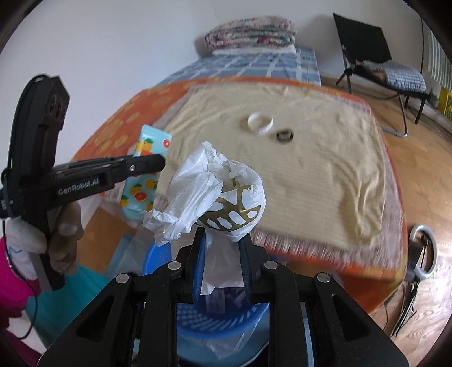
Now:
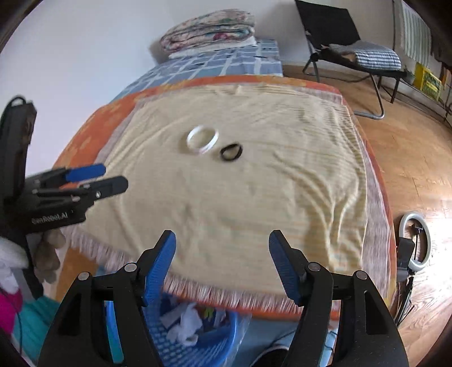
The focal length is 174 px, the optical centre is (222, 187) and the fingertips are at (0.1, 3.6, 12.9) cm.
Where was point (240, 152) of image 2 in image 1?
[291, 137]
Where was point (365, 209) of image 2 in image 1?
[383, 193]
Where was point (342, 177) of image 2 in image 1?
[367, 167]
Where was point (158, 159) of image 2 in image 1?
[220, 133]
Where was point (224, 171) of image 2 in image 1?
[279, 149]
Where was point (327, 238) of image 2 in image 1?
[356, 207]
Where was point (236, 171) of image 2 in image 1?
[288, 150]
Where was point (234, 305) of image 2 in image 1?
[285, 250]
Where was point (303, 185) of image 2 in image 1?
[338, 167]
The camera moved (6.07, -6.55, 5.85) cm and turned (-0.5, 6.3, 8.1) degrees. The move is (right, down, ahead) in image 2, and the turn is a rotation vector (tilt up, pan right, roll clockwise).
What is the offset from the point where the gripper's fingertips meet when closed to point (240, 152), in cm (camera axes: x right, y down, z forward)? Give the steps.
Match in image 1: (291, 137)
Lens distortion: too large to triangulate
Depth by eye ≈ 28.3 cm
Right of the camera = (x - centre x) * depth / focal length = (240 - 222) * 28.3 / 174 = 2.9 cm
Down from the camera = (y - centre y) * depth / focal length = (152 - 187) * 28.3 / 174 = -5.7 cm
Offset = (right, down, depth) - fingertips = (2.9, -5.7, 28.3) - (0.1, 3.6, 12.9) = (2.8, -9.3, 15.4) cm
Would the fingertips close on that exact spot? no
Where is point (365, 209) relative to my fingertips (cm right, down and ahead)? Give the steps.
Match in image 1: (383, 193)
Lens distortion: too large to triangulate
Depth by eye ≈ 19.1 cm
Right of the camera ≈ 21.1 cm
Down from the camera ≈ 3.2 cm
Offset = (right, down, depth) - fingertips = (21.1, 3.2, 19.1) - (0.1, 3.6, 12.9) = (21.0, -0.4, 6.2) cm
Would the fingertips close on that exact spot? no
